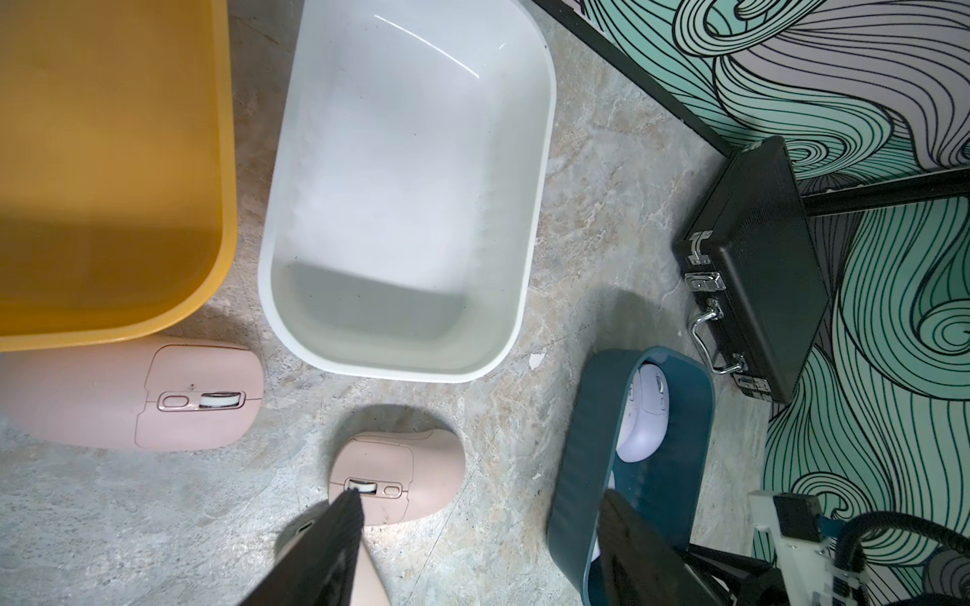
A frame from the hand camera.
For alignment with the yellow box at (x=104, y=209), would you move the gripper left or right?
left
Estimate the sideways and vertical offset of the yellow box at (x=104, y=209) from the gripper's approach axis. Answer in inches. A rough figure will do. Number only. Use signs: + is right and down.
-8, -2
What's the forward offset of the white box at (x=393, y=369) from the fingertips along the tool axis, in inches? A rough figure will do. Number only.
4
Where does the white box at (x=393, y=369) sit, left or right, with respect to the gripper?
left
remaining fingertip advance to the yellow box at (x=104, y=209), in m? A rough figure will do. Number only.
0.12
